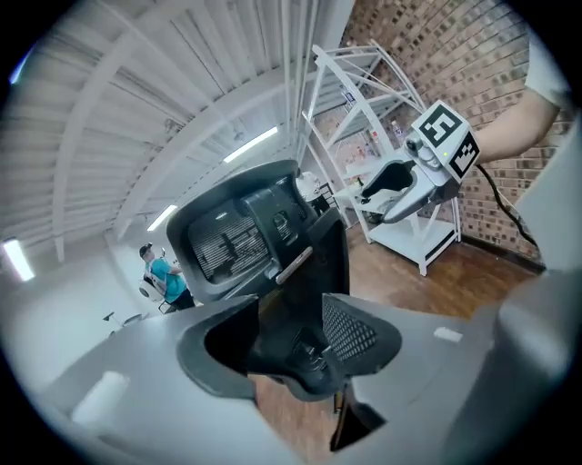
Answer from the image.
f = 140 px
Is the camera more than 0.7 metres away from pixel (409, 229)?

yes

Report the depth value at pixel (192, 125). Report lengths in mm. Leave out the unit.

1562

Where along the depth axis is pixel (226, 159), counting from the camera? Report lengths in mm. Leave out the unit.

2431

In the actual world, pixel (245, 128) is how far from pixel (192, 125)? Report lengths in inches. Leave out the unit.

55.5

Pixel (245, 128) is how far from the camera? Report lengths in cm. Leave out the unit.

267.1

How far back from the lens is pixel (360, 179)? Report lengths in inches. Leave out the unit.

81.9

